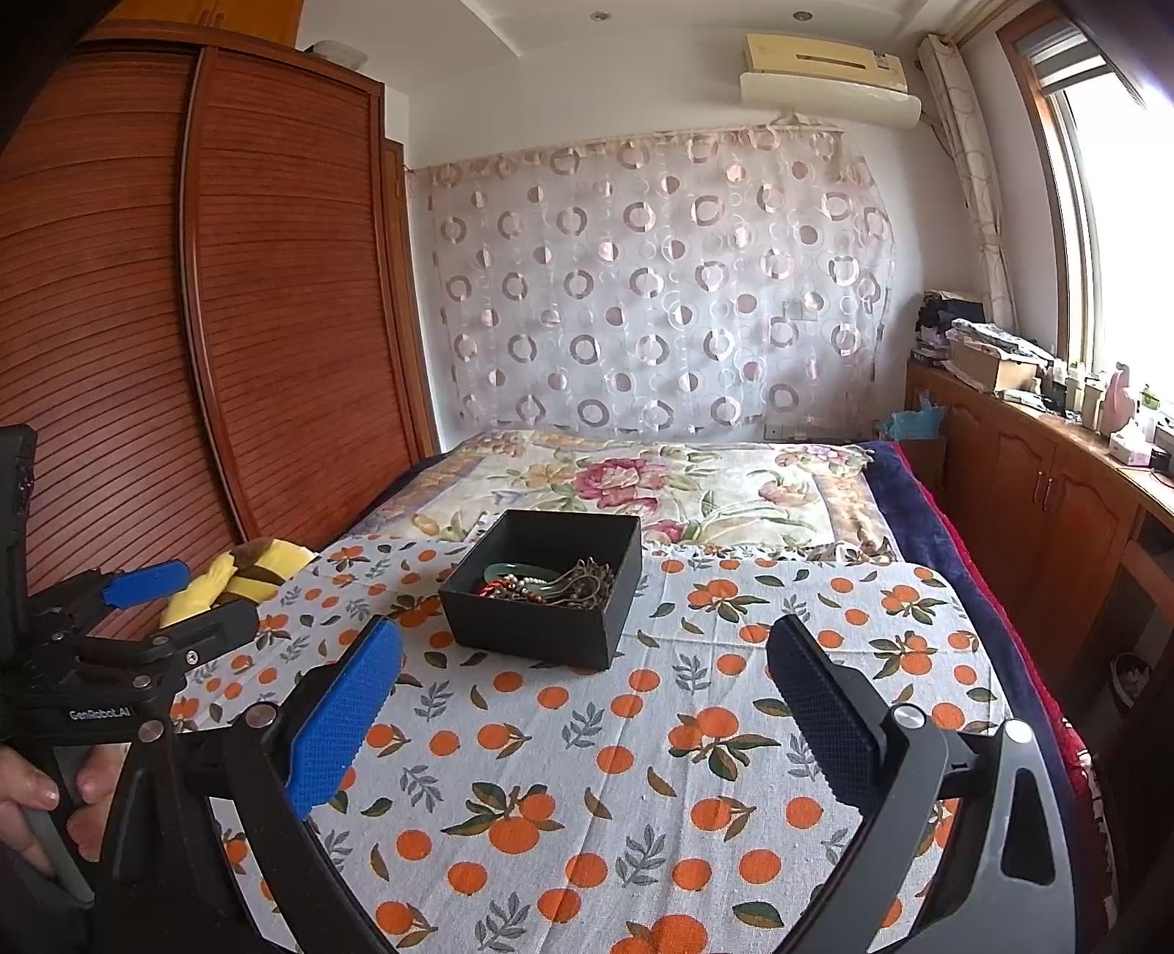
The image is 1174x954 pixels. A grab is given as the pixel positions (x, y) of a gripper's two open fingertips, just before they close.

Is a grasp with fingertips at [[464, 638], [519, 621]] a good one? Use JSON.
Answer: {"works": false, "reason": "slips"}

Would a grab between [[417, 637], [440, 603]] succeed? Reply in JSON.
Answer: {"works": false, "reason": "slips"}

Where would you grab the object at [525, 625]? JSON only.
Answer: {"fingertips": [[605, 572], [661, 577]]}

